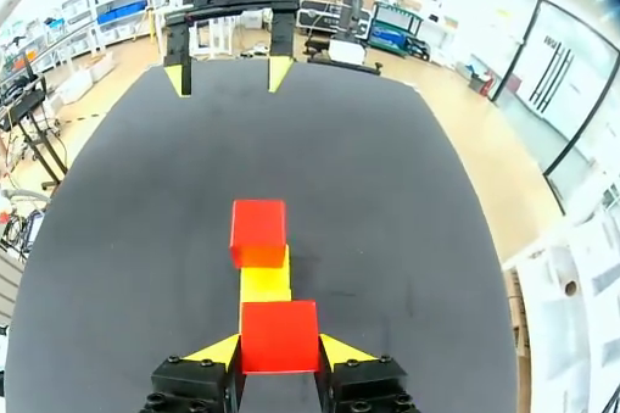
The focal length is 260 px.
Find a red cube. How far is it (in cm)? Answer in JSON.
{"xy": [258, 232], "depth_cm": 13.7}
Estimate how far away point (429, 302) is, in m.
0.250
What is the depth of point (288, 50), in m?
0.182
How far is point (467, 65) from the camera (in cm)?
288.2
